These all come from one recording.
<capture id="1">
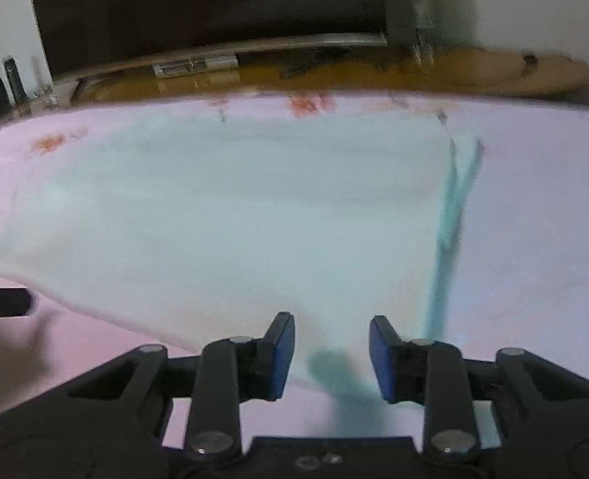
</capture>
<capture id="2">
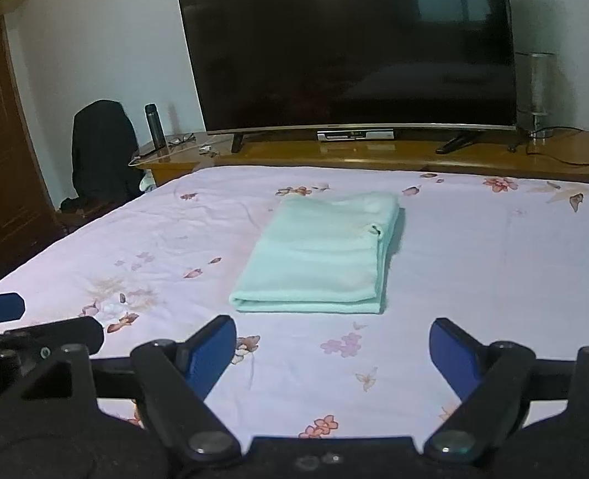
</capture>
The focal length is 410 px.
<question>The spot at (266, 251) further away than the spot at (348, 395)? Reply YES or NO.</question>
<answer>YES</answer>
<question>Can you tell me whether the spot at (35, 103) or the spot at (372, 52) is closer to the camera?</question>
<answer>The spot at (372, 52)</answer>
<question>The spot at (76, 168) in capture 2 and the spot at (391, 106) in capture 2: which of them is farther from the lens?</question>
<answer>The spot at (76, 168) in capture 2</answer>
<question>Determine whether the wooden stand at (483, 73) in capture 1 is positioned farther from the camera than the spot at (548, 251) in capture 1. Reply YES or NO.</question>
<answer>YES</answer>
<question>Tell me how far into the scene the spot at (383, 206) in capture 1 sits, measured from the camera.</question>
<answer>Approximately 27.6 cm</answer>
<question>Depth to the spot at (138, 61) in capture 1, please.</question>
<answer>Approximately 110.8 cm</answer>
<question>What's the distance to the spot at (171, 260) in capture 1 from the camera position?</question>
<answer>Approximately 26.2 cm</answer>
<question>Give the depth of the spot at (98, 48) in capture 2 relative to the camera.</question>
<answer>Approximately 216.2 cm</answer>
